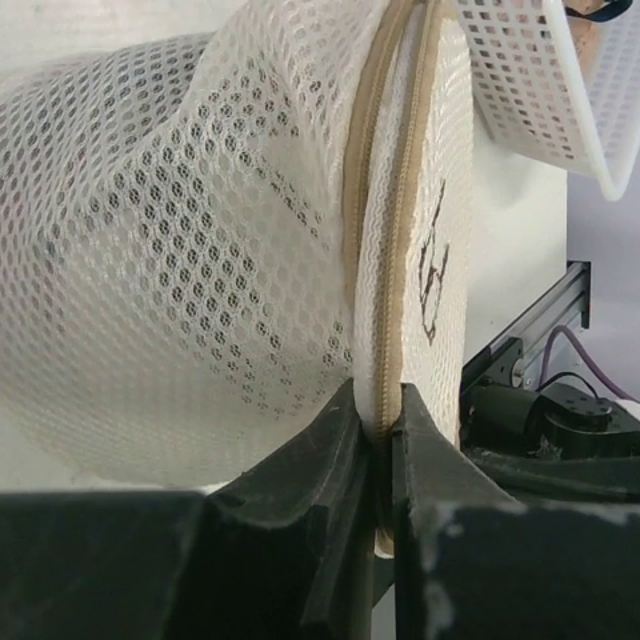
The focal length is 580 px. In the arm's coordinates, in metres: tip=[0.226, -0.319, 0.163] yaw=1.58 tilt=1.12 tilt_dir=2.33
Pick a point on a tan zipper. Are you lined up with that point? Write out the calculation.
Tan zipper: pixel (354, 183)
Where the gripper would land if lowered vertically: (80, 320)
Error right in the image ~ -0.019 m (measured in the arm's xy plane; from this camera angle, the point appears right of the landing spot)
Error up in the image ~ 0.053 m
Image right, in the arm's axes = (cos(yaw), sin(yaw)) = (cos(1.58), sin(1.58)) = (-0.009, 1.000)
Image up, in the arm's axes = (-sin(yaw), cos(yaw)) = (-1.000, -0.009)
Move = error right * image right + error up * image up = -0.019 * (-0.009, 1.000) + 0.053 * (-1.000, -0.009) = (-0.053, -0.019) m
Target = tip + move = (0.226, -0.319) + (-0.053, -0.019) = (0.173, -0.338) m
Distance to move = sqrt((-0.053)**2 + (-0.019)**2) = 0.056 m
Lined up (within 0.02 m)? 0.056 >= 0.02, so no
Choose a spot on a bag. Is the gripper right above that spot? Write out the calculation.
Bag: pixel (204, 203)
Where the gripper would land if lowered vertically: (80, 320)
Error right in the image ~ -0.025 m (measured in the arm's xy plane; from this camera angle, the point appears right of the landing spot)
Error up in the image ~ 0.048 m
Image right, in the arm's axes = (cos(yaw), sin(yaw)) = (cos(1.58), sin(1.58)) = (-0.009, 1.000)
Image up, in the arm's axes = (-sin(yaw), cos(yaw)) = (-1.000, -0.009)
Move = error right * image right + error up * image up = -0.025 * (-0.009, 1.000) + 0.048 * (-1.000, -0.009) = (-0.048, -0.025) m
Target = tip + move = (0.226, -0.319) + (-0.048, -0.025) = (0.178, -0.344) m
Distance to move = sqrt((-0.048)**2 + (-0.025)**2) = 0.054 m
Lined up (within 0.02 m)? 0.054 >= 0.02, so no
